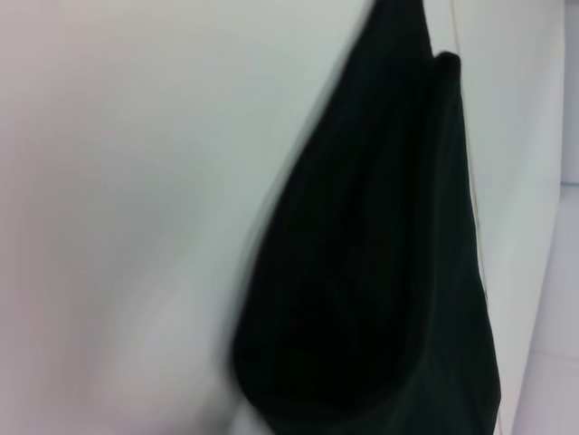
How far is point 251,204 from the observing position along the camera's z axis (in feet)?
0.586

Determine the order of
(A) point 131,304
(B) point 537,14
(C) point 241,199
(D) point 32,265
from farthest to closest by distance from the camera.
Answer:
(B) point 537,14 → (C) point 241,199 → (A) point 131,304 → (D) point 32,265

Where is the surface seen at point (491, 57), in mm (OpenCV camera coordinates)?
(170, -133, 454)

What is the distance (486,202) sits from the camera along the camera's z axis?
508 mm

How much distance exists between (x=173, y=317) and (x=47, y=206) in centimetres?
5.1

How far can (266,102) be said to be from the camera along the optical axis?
17.9 cm

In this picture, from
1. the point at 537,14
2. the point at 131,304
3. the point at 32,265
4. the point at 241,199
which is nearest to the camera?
the point at 32,265

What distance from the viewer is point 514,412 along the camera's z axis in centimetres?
93.2

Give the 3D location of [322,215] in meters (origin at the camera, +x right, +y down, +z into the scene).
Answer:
(0.015, -0.002, 0.207)

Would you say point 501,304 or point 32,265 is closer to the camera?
point 32,265

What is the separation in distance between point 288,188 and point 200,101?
0.054 m

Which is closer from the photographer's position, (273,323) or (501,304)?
(273,323)

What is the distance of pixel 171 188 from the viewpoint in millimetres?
145

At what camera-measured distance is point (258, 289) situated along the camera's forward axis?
0.184 m

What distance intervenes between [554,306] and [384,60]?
3.051ft

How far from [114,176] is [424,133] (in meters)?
0.160

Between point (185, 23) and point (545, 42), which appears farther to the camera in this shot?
point (545, 42)

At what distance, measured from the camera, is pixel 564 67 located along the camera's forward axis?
944mm

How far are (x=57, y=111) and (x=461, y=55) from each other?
0.323m

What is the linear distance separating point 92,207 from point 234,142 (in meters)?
0.055

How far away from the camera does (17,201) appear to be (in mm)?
109

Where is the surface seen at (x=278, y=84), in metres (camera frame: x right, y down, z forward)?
(-0.002, -0.045, 0.184)

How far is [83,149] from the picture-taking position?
12.1 cm
